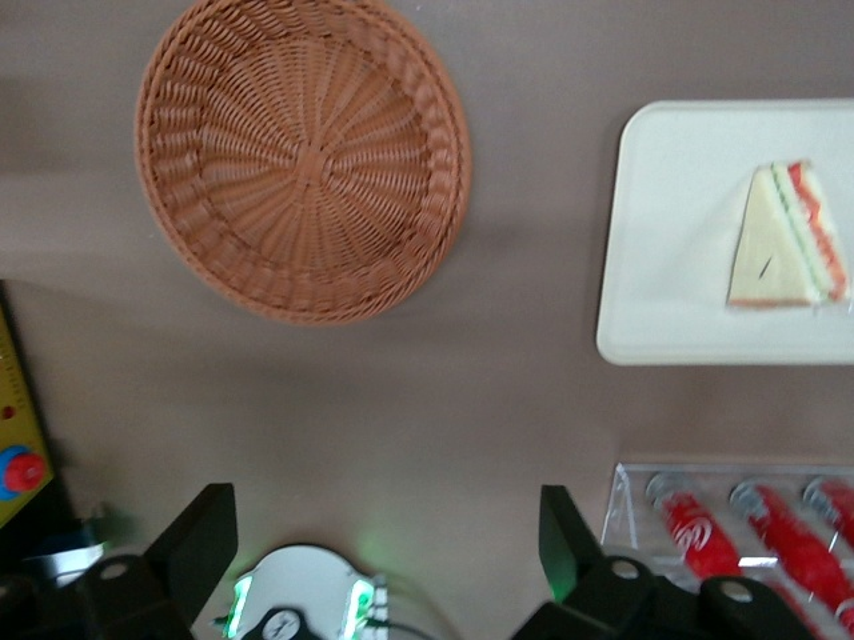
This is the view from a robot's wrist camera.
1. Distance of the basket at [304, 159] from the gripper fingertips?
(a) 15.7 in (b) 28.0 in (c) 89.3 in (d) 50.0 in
(a)
